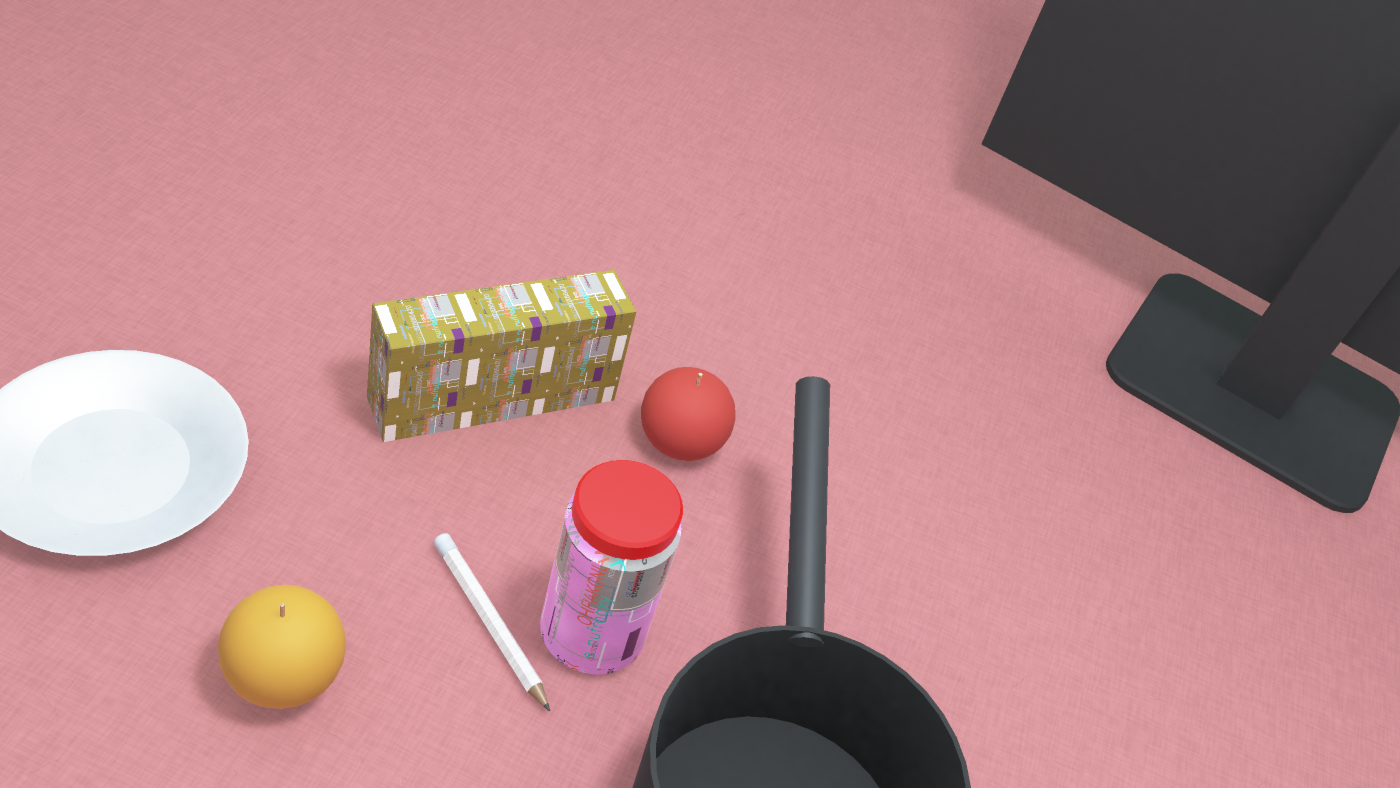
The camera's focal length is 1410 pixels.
- Compare the box with the jar: which one is closer to the camera? Tell me briefly.
- Should be the jar.
- The monitor or the pencil, farther from camera? Tell me briefly.
- The monitor, by depth.
- Width of the jar please. (Unit: cm) Tell me briefly.
- 6.2 cm wide.
